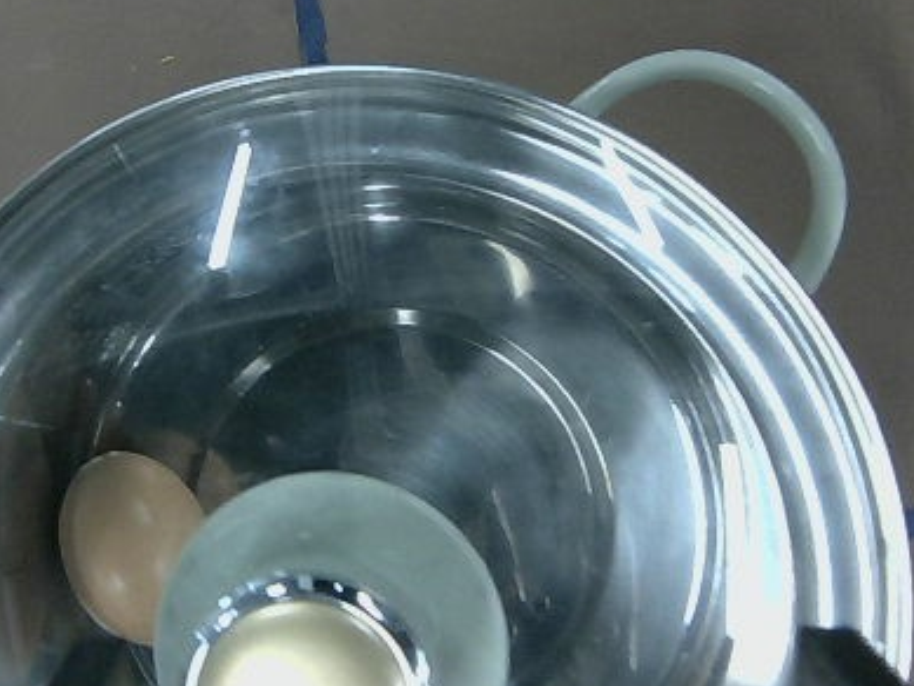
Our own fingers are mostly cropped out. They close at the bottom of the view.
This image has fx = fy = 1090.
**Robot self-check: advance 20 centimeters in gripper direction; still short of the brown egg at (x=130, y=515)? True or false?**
False

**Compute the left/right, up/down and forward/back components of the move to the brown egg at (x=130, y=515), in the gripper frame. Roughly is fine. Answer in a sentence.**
Using the gripper's own axes, the move from the fingertips to the brown egg at (x=130, y=515) is 8 centimeters to the left, 3 centimeters down and 16 centimeters forward.

